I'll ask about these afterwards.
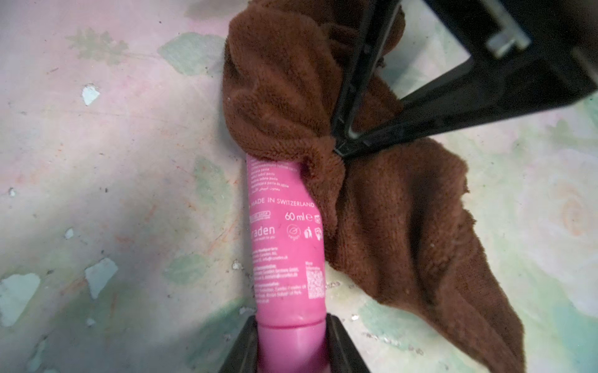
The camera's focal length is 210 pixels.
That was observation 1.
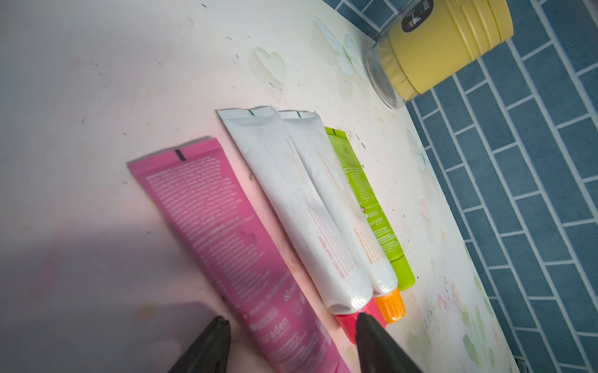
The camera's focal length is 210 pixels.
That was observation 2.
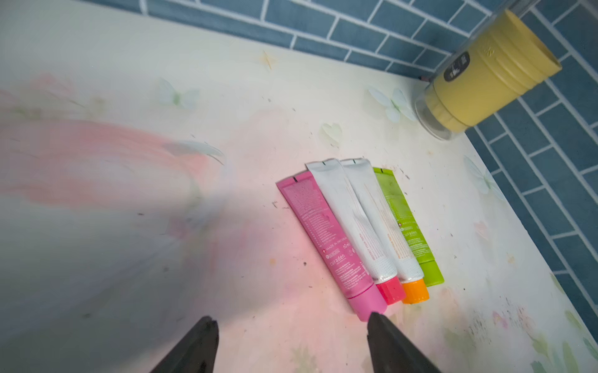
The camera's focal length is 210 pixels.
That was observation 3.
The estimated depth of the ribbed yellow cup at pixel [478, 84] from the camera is 326 mm.
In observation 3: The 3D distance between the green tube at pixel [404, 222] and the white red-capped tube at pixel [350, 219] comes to 80 mm.
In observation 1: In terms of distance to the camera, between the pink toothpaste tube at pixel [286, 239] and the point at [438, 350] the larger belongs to the point at [438, 350].
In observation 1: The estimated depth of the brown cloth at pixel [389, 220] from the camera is 86 mm.
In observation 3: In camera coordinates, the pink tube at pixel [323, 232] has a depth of 205 mm.
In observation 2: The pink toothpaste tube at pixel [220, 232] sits 101 mm from the camera.
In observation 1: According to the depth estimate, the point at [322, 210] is 92 mm from the camera.
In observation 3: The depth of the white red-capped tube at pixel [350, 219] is 217 mm.
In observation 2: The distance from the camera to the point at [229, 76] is 152 mm.
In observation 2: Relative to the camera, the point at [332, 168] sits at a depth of 170 mm.
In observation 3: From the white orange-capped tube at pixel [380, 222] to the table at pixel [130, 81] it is 294 mm.
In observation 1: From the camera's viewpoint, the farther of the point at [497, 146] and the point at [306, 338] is the point at [497, 146].
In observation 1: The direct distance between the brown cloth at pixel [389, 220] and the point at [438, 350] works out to 70 mm.
